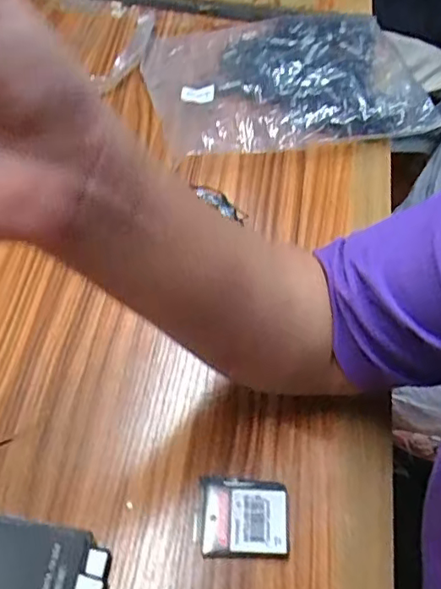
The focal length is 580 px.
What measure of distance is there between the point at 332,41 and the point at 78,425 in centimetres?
42.7

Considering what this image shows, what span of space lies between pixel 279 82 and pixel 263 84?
0.049 ft

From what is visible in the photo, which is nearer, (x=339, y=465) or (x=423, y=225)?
(x=423, y=225)

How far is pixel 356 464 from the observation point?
1.232 feet

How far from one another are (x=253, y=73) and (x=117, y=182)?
40.1cm

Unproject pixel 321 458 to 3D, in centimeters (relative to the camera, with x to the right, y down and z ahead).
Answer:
(6.5, 10.5, 37.7)

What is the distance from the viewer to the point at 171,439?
1.249ft

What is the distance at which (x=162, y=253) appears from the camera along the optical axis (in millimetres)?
220

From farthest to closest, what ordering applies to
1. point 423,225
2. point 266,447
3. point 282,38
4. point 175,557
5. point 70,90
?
point 282,38 > point 266,447 > point 175,557 > point 423,225 > point 70,90

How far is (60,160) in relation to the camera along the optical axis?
0.545ft

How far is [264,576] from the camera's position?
34.0cm

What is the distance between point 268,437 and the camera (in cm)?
38.0

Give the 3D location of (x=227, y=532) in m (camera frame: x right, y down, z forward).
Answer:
(0.004, 0.139, 0.347)

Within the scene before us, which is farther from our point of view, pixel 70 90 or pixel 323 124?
pixel 323 124

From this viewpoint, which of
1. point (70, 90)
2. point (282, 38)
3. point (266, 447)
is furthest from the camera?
point (282, 38)

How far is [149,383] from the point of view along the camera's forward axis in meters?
0.400

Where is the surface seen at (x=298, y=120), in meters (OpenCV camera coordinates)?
(0.068, -0.152, 0.502)

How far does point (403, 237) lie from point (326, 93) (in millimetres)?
254

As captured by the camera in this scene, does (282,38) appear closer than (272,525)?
No

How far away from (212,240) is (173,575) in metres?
0.206

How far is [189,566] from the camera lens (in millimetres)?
340

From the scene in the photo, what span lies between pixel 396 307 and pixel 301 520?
0.495 ft

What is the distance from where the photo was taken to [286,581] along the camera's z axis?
0.340 m
